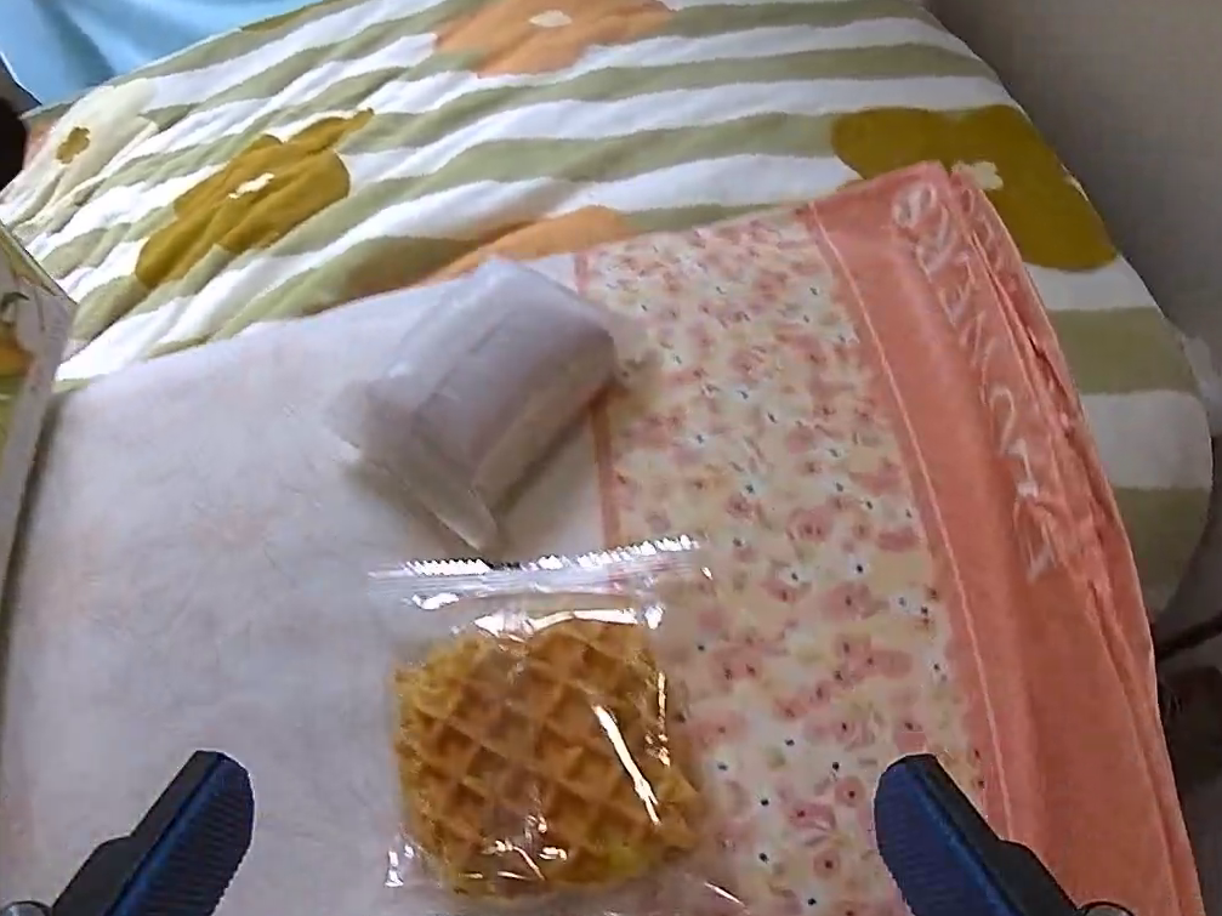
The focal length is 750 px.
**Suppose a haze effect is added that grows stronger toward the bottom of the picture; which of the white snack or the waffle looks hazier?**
The waffle.

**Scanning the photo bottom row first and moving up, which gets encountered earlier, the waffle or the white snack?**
The waffle.

